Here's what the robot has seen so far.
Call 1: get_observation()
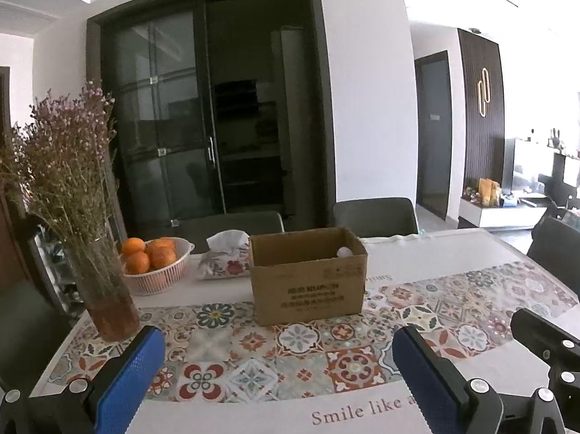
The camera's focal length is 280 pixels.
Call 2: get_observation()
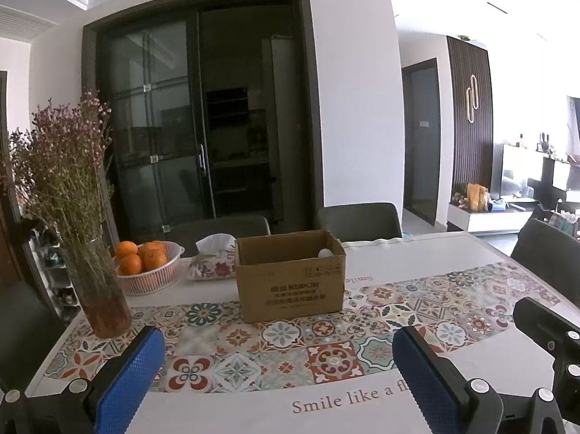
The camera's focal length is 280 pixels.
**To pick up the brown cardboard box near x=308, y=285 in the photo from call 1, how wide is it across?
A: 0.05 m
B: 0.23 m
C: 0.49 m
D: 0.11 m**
B: 0.23 m

